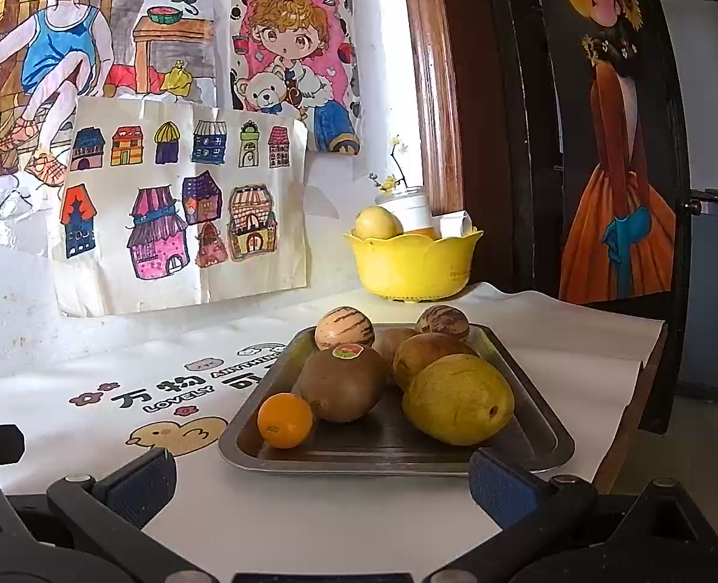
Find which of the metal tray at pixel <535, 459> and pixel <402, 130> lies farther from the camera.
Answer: pixel <402, 130>
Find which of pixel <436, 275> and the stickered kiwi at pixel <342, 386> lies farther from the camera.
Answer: pixel <436, 275>
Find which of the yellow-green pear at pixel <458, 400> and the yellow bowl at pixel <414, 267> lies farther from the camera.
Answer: the yellow bowl
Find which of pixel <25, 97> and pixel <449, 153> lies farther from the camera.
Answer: pixel <449, 153>
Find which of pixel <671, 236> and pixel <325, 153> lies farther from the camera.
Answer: pixel <671, 236>
